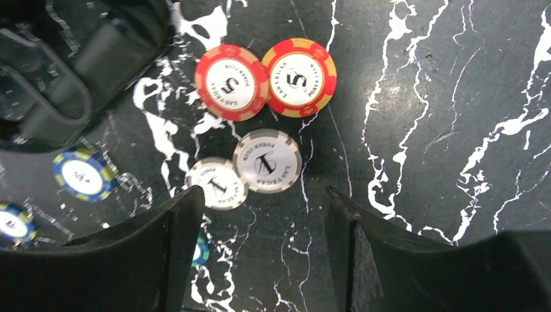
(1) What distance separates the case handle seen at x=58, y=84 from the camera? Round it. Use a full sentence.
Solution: The case handle seen at x=58, y=84 is at a depth of 14 centimetres.
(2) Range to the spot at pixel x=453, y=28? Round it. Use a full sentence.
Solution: From the look of it, the spot at pixel x=453, y=28 is 13 centimetres from the camera.
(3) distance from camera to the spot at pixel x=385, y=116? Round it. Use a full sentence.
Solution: The spot at pixel x=385, y=116 has a depth from the camera of 15 centimetres.
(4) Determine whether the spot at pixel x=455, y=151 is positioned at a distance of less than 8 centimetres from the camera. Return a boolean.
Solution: false
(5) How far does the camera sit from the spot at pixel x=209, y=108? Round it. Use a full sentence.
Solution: From the lens, the spot at pixel x=209, y=108 is about 16 centimetres away.
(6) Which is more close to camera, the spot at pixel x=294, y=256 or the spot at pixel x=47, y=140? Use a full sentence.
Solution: Looking at the spot at pixel x=294, y=256 and the spot at pixel x=47, y=140, the camera sits closer to the spot at pixel x=47, y=140.
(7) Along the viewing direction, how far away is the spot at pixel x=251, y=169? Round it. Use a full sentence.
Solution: The range from the camera to the spot at pixel x=251, y=169 is 17 centimetres.
